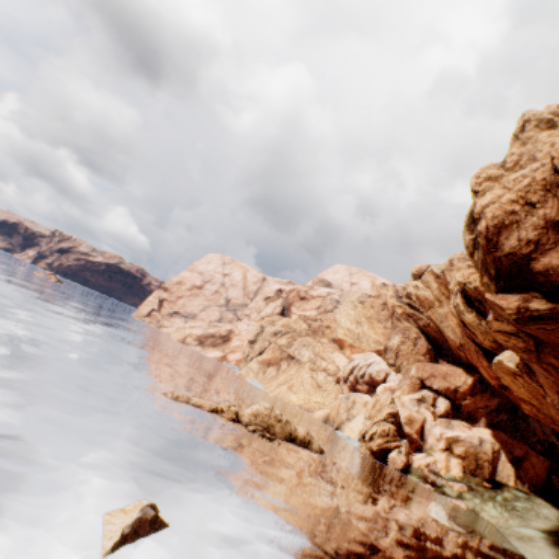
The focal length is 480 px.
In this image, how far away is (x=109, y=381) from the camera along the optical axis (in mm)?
40379

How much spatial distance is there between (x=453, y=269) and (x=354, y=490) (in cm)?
4315

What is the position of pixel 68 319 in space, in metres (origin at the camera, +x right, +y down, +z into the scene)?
(-29.53, 5.91, 68.76)

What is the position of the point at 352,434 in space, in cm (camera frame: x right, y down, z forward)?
(1080, 2281, 6908)

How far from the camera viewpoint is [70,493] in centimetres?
1830

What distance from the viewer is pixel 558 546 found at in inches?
1736

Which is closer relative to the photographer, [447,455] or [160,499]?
[160,499]

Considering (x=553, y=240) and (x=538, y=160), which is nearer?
(x=553, y=240)

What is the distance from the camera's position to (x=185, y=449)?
1187 inches

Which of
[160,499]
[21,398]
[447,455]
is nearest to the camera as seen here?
[160,499]

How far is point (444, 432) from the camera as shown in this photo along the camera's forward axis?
64.5 m

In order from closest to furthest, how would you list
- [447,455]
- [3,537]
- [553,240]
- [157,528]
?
1. [3,537]
2. [157,528]
3. [553,240]
4. [447,455]

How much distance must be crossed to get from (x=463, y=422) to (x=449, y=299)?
62.2 ft

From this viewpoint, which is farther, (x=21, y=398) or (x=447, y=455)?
(x=447, y=455)

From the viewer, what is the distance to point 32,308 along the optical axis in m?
63.9

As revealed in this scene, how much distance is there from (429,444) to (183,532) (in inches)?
2038

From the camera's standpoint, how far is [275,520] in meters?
24.4

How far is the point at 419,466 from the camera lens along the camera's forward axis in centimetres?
5985

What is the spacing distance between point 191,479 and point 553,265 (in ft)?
94.7

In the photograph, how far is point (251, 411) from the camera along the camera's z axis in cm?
4668

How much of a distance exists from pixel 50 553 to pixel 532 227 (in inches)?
1423

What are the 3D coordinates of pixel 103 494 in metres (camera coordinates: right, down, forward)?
(-7.08, 8.76, 19.31)

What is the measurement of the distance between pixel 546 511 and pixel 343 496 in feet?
112
